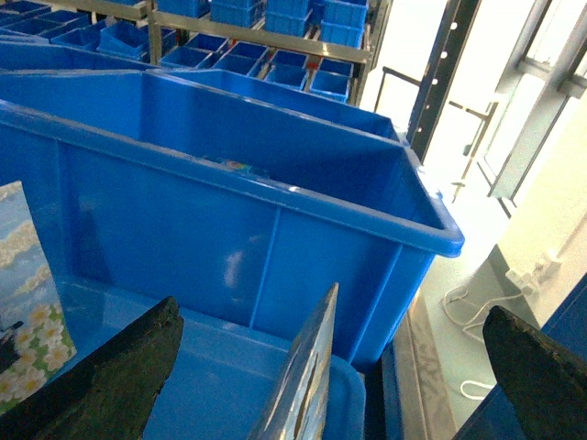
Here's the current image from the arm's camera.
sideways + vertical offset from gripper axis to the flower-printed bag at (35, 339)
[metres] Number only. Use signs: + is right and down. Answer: -0.211, 0.140
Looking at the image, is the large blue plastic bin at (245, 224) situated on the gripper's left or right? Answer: left
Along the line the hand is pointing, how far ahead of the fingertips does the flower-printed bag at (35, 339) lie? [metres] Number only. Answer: 0.114
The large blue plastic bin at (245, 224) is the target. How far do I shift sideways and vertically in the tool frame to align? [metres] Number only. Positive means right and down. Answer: -0.055, 0.072
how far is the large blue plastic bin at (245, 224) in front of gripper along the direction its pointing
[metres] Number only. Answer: 0.172
